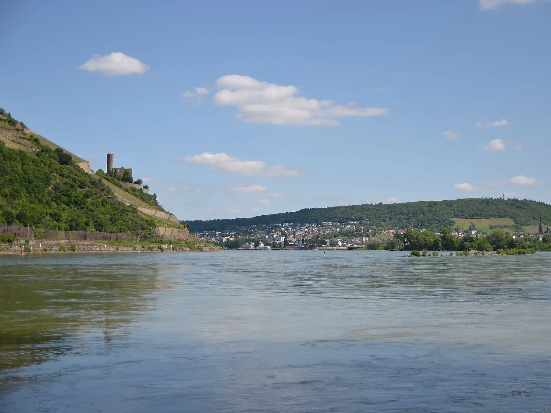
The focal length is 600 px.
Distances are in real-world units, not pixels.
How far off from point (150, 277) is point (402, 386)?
32.1 m

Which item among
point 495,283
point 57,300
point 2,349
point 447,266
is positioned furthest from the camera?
point 447,266

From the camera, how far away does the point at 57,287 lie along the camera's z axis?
99.6ft

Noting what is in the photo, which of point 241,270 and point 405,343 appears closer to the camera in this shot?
point 405,343

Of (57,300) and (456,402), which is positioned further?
(57,300)

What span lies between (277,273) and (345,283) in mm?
14025

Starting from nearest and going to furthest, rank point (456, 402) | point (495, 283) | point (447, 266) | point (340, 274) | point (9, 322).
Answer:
point (456, 402) → point (9, 322) → point (495, 283) → point (340, 274) → point (447, 266)

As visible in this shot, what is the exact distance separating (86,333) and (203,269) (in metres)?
41.8

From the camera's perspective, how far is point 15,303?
22.3 meters

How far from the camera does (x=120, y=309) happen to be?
20421mm

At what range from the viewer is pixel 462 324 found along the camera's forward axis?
17128 millimetres

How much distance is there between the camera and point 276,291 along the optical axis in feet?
97.0

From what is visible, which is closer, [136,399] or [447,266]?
[136,399]

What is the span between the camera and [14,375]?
10.4 meters

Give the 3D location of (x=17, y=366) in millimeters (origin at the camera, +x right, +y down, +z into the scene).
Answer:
(-4734, 2945, 11138)

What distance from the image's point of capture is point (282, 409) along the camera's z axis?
27.7 ft

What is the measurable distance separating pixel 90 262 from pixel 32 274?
24.1 metres

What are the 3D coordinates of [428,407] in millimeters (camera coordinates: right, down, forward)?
(2189, 2873, 8557)

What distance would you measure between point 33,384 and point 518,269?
169 feet

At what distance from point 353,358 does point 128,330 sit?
652 centimetres

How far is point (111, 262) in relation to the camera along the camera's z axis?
68.6 m

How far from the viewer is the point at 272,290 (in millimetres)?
29975

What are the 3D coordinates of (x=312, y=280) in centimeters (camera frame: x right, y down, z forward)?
(235, 476, 3834)
